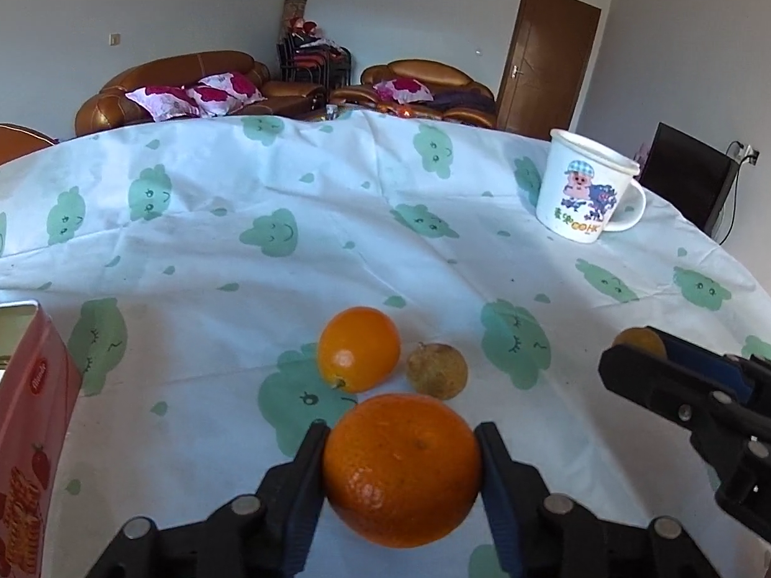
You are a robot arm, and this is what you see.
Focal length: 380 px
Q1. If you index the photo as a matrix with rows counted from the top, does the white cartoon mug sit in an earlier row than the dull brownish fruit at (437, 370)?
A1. Yes.

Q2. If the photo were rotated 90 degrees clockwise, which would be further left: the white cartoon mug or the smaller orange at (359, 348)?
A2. The smaller orange.

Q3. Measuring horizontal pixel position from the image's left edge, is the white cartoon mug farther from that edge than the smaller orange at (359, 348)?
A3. Yes.

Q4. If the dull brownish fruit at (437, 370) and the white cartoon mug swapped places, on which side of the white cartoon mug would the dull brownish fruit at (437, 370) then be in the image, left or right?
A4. Right.

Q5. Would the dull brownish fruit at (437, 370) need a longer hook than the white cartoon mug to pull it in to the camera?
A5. No.

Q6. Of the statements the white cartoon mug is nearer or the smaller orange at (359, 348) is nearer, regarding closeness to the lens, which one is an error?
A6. The white cartoon mug is nearer.

